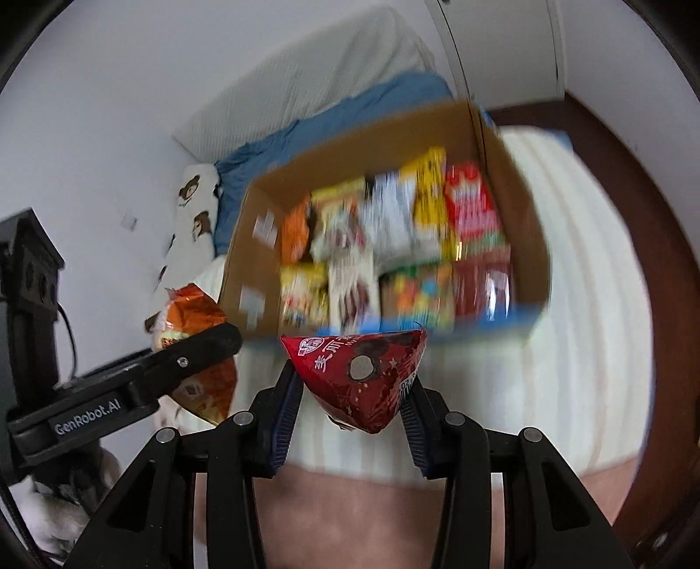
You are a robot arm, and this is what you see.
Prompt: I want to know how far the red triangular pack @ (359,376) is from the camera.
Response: 0.091 meters

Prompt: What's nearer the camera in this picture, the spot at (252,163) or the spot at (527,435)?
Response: The spot at (527,435)

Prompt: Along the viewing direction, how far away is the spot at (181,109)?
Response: 1.009 meters

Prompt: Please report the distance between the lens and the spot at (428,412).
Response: 0.083 meters

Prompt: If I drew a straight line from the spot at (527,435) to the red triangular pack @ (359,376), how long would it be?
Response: 0.062 meters

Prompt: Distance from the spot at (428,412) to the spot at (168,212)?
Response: 1.520 meters

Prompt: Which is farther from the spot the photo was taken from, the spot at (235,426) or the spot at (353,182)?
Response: The spot at (353,182)

